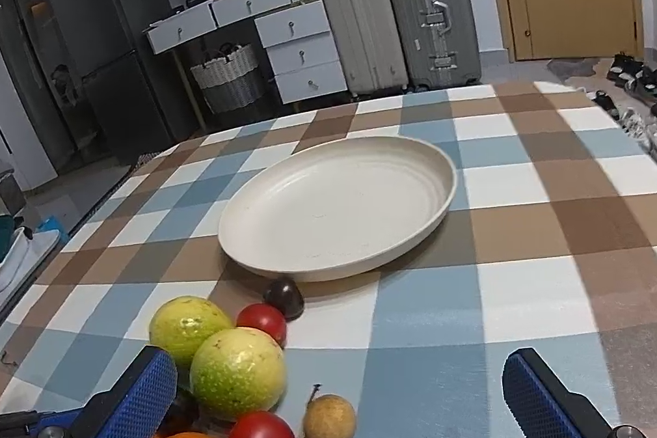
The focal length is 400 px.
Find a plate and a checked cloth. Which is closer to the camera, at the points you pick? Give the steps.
Plate: pixel (340, 209), depth ≈ 35.2 cm
Checked cloth: pixel (568, 246), depth ≈ 25.0 cm
Compare the depths: 25.0 < 35.2
Closer to the camera: checked cloth
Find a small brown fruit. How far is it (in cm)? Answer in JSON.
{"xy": [329, 423], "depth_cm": 17.3}
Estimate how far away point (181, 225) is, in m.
0.418
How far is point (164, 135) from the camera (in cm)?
232.9
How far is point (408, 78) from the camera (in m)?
2.050
